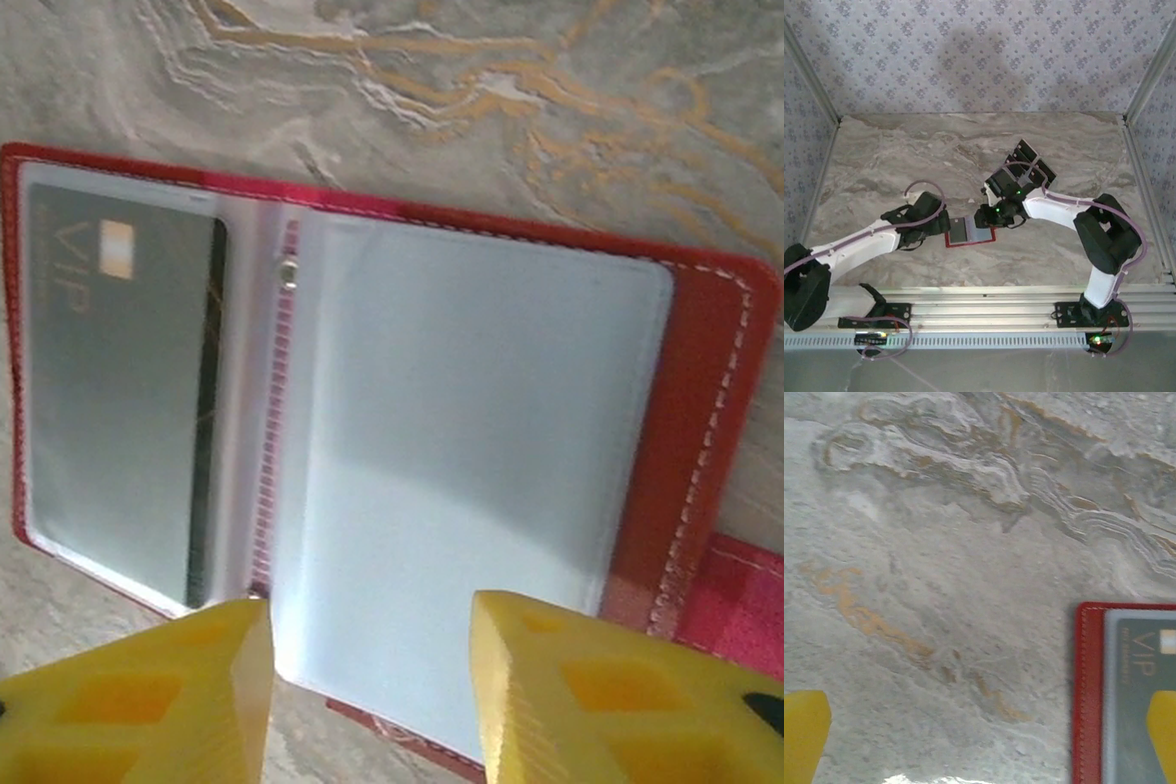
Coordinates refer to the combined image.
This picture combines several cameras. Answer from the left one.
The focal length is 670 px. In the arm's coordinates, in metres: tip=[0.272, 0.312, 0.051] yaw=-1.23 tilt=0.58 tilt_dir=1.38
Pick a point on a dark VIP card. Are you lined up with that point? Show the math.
Dark VIP card: pixel (122, 407)
Where the gripper would land: (455, 546)
Error right in the image ~ -0.077 m
Error up in the image ~ 0.020 m
Image right, in the arm's axes = (cos(yaw), sin(yaw)) = (cos(-1.23), sin(-1.23)) = (0.334, -0.942)
Image up, in the arm's axes = (-sin(yaw), cos(yaw)) = (0.942, 0.334)
Move = error right * image right + error up * image up = -0.077 * (0.334, -0.942) + 0.020 * (0.942, 0.334) = (-0.007, 0.079) m
Goal = tip + move = (0.272, 0.312) + (-0.007, 0.079) = (0.265, 0.391) m
Distance to move = sqrt((-0.007)**2 + 0.079**2) = 0.079 m
Lined up (within 0.02 m)? 0.079 >= 0.02, so no
